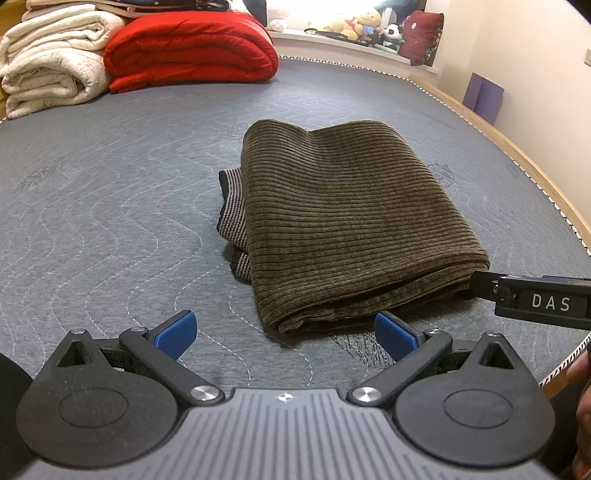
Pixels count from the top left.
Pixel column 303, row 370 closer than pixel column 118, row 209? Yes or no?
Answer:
yes
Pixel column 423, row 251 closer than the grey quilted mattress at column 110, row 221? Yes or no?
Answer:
yes
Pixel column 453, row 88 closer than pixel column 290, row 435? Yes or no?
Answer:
no
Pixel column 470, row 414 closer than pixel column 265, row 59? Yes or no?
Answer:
yes
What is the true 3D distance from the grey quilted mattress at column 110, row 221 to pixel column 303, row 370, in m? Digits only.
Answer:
0.307
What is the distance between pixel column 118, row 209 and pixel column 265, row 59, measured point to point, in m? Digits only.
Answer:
0.696
